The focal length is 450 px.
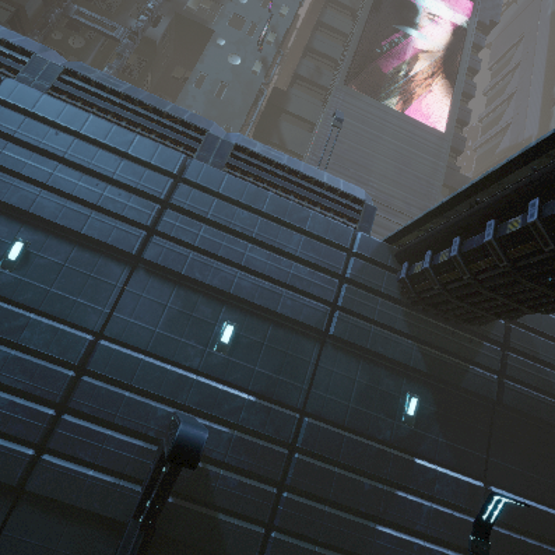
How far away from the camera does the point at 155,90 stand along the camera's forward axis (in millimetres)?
32536

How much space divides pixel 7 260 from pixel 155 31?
23080 mm

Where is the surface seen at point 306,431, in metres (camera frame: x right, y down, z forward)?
(0.83, 4.13, 13.05)

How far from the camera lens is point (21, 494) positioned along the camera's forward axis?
37.9ft

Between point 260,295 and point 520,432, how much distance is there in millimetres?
9439

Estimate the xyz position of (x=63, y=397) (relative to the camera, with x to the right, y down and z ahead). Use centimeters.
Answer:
(-533, 290, 1180)

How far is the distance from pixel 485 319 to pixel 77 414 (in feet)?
37.9

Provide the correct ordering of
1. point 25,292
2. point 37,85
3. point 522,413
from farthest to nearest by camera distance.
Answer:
1. point 522,413
2. point 37,85
3. point 25,292

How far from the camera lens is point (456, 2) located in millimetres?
51803

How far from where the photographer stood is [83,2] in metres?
27.7

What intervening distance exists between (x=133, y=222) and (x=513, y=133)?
61675mm

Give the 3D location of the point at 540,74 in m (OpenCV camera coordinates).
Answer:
(36.16, -27.96, 57.52)

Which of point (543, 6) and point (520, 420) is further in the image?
point (543, 6)

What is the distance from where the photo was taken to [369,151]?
28888 mm

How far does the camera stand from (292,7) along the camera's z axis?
3186cm

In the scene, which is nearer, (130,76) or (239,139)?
(239,139)

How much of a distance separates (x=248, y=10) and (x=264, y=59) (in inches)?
172

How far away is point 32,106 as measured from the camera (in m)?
13.0

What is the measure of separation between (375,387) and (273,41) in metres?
26.8

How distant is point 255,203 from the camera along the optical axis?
14.1 metres

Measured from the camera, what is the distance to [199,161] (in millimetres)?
13974

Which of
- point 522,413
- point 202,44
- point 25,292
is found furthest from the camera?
point 202,44
